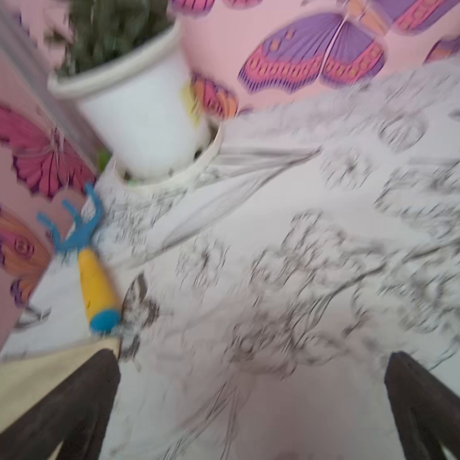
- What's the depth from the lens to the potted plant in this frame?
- 11 inches
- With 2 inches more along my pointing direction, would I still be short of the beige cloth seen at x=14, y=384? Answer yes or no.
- yes
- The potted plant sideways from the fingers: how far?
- 5 inches to the left
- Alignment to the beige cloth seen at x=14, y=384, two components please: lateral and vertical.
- 8 inches to the left; 5 inches down
